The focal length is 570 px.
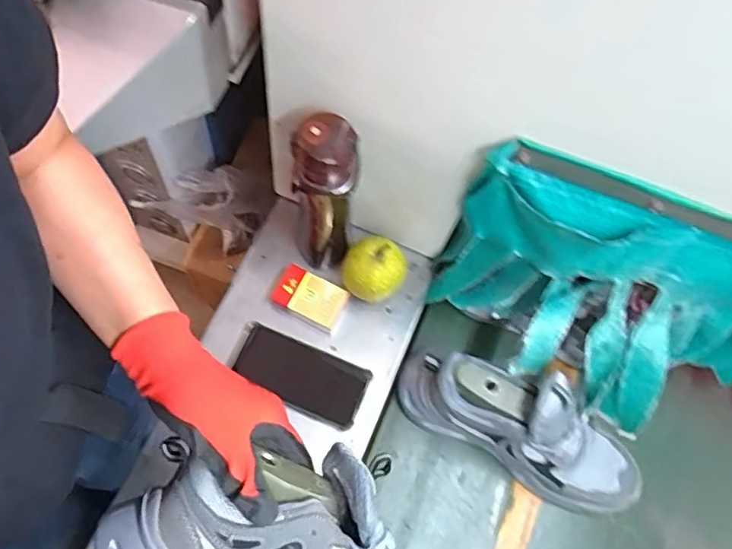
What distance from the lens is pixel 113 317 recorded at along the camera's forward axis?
393mm

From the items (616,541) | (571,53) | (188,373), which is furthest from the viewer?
(616,541)

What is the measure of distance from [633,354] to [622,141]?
0.253 m

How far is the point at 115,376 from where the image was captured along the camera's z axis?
49.0 centimetres

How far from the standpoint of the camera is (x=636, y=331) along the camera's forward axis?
64.0cm

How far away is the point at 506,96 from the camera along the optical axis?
1.747ft

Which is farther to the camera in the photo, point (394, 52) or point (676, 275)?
point (676, 275)

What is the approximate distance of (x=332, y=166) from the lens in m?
0.551

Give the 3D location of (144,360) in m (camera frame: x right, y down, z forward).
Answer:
(-0.155, 0.060, 0.386)

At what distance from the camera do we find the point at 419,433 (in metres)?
0.740

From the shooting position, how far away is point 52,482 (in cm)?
42.0

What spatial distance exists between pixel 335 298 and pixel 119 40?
0.383 metres

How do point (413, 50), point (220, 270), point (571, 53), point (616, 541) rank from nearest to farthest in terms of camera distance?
1. point (571, 53)
2. point (413, 50)
3. point (616, 541)
4. point (220, 270)

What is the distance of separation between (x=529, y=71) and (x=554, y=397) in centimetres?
32.2

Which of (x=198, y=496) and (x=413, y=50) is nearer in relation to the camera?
(x=198, y=496)

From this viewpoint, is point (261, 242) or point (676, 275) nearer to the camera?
point (676, 275)

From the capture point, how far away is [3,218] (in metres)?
0.276

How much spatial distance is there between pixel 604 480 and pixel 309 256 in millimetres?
437

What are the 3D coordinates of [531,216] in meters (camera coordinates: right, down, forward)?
(0.158, -0.056, 0.577)

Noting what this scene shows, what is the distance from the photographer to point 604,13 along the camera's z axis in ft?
1.335

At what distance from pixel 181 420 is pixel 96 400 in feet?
0.414

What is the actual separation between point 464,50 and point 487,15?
0.047 m

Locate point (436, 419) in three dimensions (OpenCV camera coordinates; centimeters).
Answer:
(8.4, 17.7, 71.4)
